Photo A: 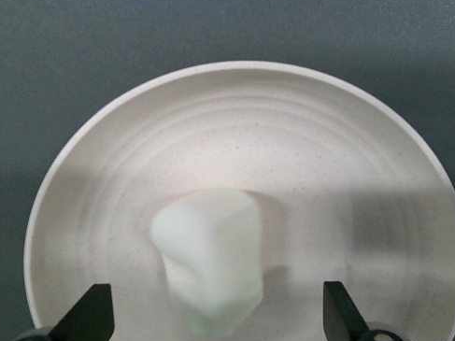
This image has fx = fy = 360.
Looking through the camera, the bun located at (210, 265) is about 18.4 cm away.
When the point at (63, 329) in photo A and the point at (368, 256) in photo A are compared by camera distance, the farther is the point at (368, 256) in photo A.
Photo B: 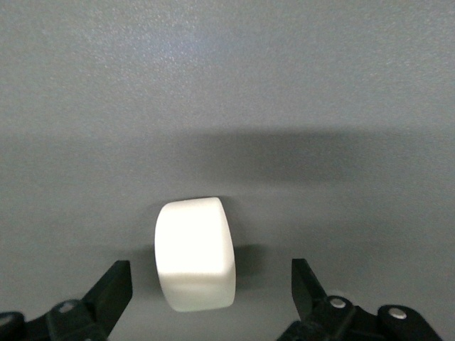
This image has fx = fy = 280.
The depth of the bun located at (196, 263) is 13.4 cm.
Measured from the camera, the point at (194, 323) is 18.2 cm away.
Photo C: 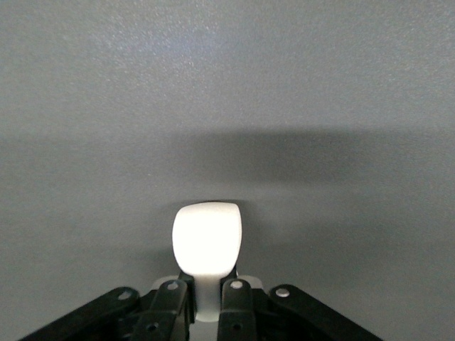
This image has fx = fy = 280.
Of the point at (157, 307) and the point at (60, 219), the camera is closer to the point at (157, 307).
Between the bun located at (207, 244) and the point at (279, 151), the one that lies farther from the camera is the point at (279, 151).
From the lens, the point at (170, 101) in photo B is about 14.5 cm away.
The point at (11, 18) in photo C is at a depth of 13.6 cm.
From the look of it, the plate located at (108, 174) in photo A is 17.1 cm from the camera.
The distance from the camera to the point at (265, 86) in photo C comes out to 14.3 cm.
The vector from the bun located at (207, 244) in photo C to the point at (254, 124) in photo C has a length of 6.7 cm.
